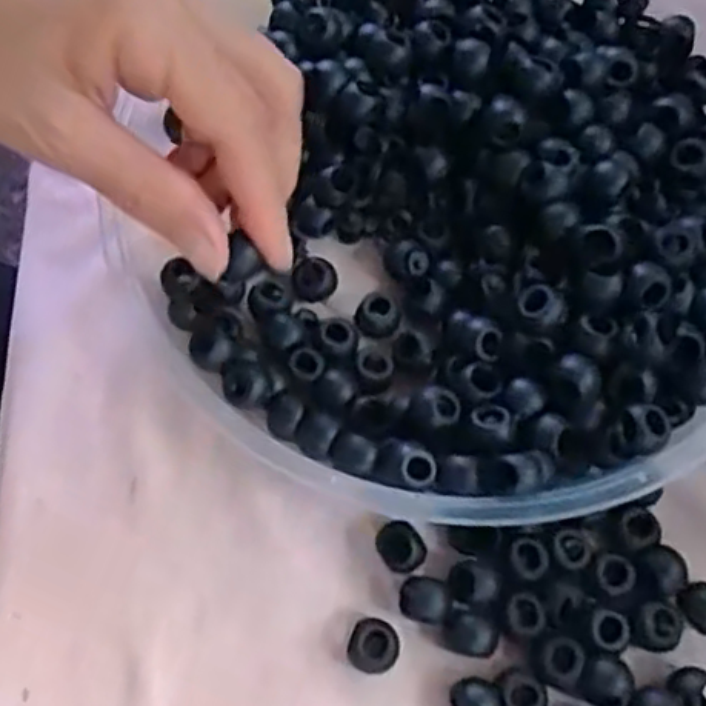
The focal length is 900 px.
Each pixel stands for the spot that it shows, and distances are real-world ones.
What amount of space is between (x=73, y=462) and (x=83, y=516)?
1.8 cm

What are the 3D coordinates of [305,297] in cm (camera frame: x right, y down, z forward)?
(-1.7, -1.9, 31.1)

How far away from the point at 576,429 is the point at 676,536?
0.167ft

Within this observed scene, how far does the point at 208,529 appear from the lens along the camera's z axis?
0.923 feet

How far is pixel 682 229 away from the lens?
0.300 metres

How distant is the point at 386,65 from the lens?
32.3 centimetres

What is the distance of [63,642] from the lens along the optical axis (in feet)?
0.875

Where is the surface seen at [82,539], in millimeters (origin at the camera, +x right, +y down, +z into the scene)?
(-85, 59, 278)

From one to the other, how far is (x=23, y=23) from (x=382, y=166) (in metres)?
0.138

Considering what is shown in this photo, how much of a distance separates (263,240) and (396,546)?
101mm

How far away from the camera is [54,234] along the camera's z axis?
323 millimetres

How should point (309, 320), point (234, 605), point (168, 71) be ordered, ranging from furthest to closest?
point (309, 320)
point (234, 605)
point (168, 71)

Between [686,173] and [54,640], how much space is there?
25.5cm

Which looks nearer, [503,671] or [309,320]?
[503,671]

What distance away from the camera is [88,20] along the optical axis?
22.4cm

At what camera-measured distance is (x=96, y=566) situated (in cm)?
27.5

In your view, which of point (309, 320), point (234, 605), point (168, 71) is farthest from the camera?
point (309, 320)

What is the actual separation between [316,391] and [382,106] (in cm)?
10.4

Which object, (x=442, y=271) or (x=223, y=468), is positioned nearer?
(x=223, y=468)

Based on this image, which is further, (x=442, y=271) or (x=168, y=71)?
(x=442, y=271)

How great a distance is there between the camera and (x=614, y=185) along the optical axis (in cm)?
30.0

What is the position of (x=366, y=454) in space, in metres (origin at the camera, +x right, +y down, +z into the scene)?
(0.004, 0.031, 0.275)

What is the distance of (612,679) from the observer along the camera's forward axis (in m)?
0.269
